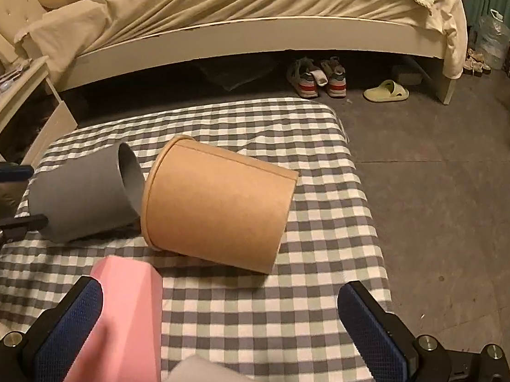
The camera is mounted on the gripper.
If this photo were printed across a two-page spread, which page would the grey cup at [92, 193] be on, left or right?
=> left
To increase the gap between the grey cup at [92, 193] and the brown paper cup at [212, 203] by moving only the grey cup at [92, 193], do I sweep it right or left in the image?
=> left
